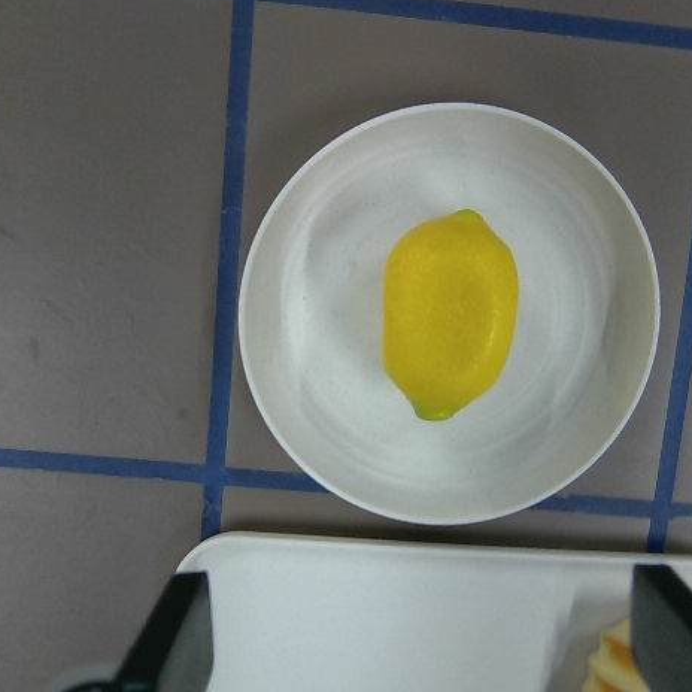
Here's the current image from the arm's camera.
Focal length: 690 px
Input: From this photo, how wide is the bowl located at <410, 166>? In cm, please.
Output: 19.8 cm
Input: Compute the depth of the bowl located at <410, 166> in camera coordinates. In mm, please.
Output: 332 mm
